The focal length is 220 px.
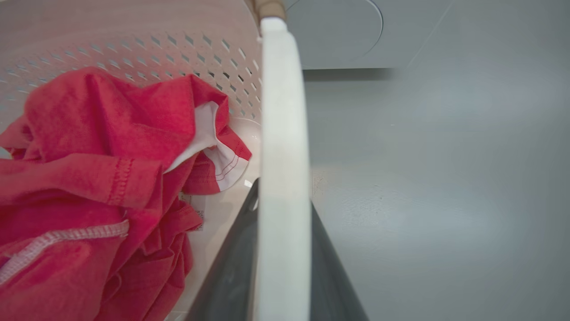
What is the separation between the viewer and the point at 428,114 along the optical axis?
0.208 m

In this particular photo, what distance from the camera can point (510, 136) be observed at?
192mm

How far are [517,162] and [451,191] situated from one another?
0.218 ft

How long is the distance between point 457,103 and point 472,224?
0.114 meters

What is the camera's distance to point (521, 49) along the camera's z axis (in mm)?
204

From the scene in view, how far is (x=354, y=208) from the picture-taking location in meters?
0.207

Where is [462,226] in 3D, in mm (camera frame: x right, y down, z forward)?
(156, 43, 188)

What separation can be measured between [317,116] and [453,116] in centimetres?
13.0

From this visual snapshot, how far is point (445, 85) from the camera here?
0.210m

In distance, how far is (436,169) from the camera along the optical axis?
0.650 feet

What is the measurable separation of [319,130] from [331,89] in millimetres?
48

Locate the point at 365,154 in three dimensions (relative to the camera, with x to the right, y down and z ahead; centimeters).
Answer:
(7.9, -2.3, 21.5)

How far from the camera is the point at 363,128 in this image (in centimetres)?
22.1

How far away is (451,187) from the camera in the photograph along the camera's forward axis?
7.62 inches

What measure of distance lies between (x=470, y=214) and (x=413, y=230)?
0.169 feet

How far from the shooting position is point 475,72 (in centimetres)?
20.8

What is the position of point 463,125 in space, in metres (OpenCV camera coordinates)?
(0.167, -0.049, 0.201)

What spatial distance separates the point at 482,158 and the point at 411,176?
0.215 feet
